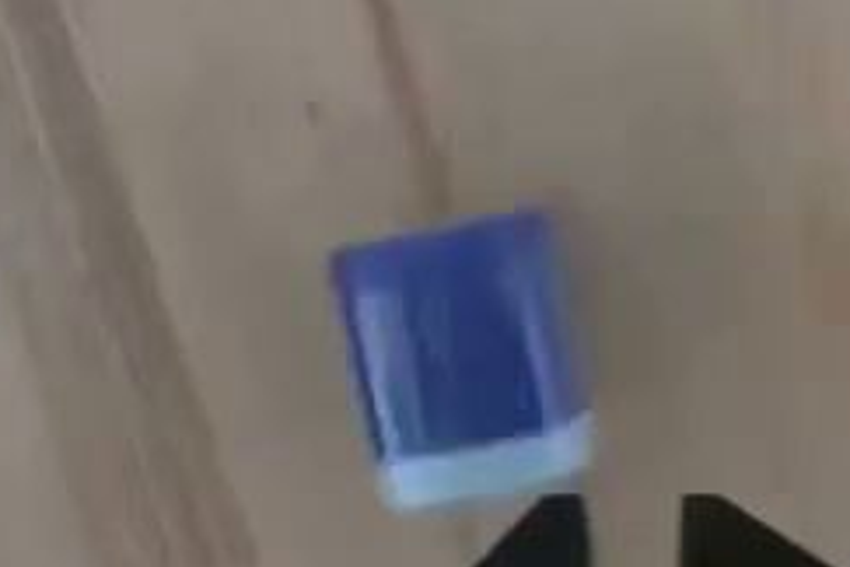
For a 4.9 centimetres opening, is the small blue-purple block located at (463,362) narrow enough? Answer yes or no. yes
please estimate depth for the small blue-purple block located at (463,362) roughly 13.5 centimetres
